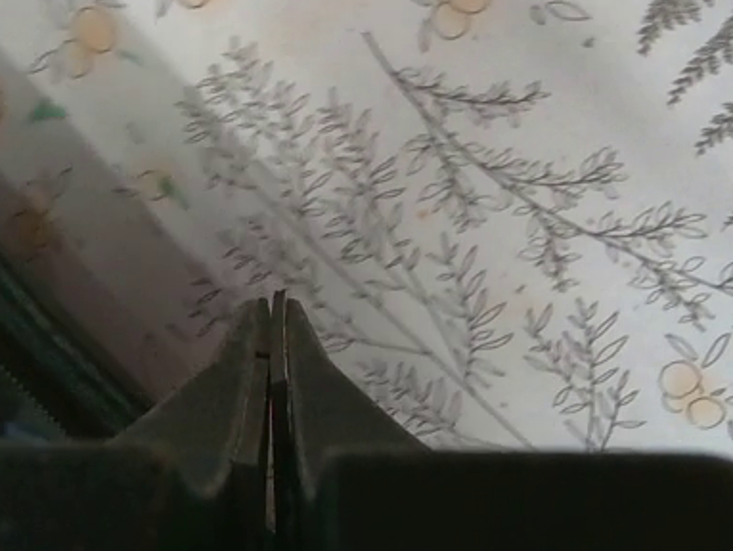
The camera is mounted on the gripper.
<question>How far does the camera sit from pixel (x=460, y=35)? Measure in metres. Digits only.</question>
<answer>0.172</answer>
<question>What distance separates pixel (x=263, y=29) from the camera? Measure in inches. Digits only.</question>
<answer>7.0</answer>
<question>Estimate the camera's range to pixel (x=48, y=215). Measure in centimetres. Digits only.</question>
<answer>20.3</answer>
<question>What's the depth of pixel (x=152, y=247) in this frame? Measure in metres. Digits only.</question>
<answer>0.201</answer>
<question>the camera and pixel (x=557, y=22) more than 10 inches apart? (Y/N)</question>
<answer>N</answer>
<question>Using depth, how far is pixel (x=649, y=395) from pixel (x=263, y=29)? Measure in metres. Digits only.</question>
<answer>0.130</answer>
